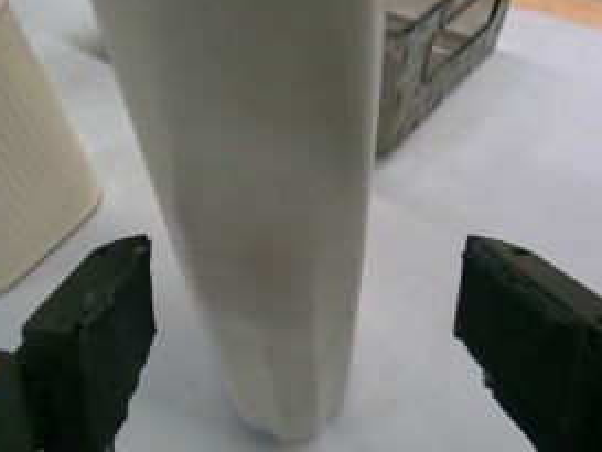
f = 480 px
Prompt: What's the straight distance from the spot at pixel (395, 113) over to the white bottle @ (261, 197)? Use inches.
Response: As the crow flies, the spot at pixel (395, 113) to the white bottle @ (261, 197) is 6.8 in.

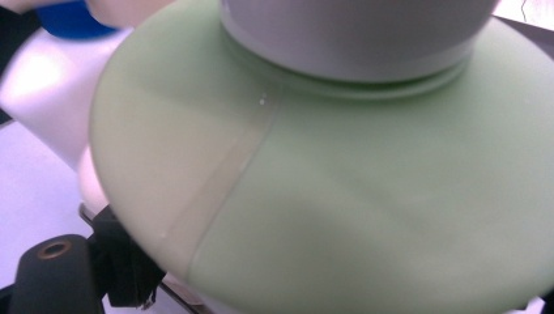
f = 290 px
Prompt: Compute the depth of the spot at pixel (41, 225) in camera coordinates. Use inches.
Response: The depth at the spot at pixel (41, 225) is 11.3 in.

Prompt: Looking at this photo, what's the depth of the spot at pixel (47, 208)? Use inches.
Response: From where the picture was taken, the spot at pixel (47, 208) is about 11.8 in away.

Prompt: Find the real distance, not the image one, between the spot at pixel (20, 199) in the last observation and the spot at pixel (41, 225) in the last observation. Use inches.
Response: The Euclidean distance from the spot at pixel (20, 199) in the last observation to the spot at pixel (41, 225) in the last observation measures 1.9 in.

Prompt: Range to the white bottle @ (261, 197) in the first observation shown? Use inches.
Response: The white bottle @ (261, 197) in the first observation shown appears at a camera distance of 3.7 in.

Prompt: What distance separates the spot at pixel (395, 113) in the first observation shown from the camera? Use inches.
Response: The distance from the camera to the spot at pixel (395, 113) in the first observation shown is 9.8 in.

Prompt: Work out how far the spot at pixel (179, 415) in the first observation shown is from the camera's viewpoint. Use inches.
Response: The estimated depth of the spot at pixel (179, 415) in the first observation shown from the camera is 7.5 in.

